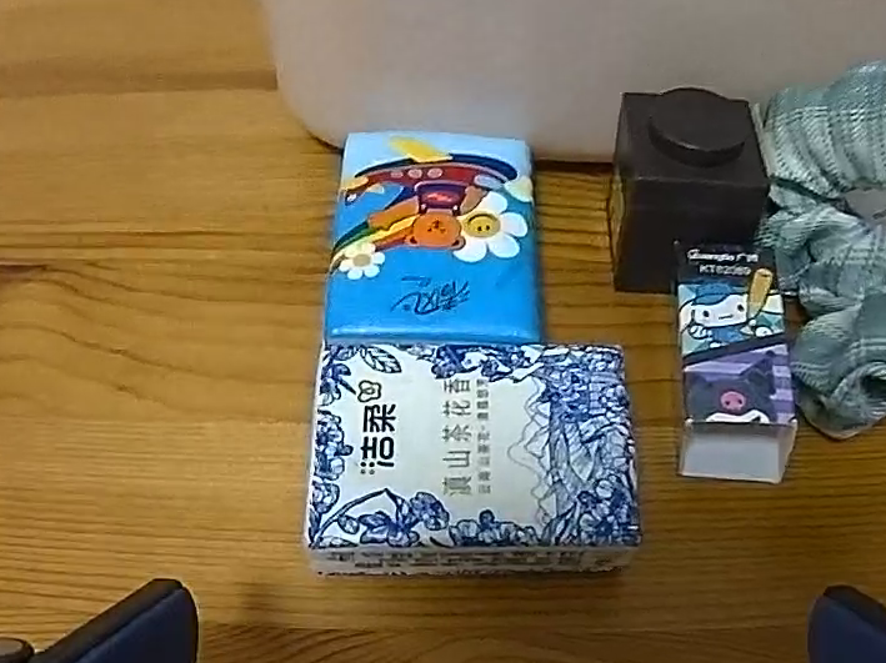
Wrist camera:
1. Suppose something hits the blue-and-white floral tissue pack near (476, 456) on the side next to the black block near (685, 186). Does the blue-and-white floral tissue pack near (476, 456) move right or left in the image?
Left.
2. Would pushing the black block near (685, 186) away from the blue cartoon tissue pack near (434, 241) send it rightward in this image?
Yes.
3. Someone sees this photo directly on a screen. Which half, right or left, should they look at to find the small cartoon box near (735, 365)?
Right.
